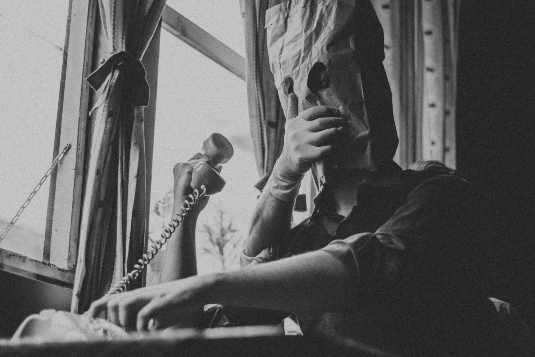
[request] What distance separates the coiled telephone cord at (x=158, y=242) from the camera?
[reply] 1.97 m
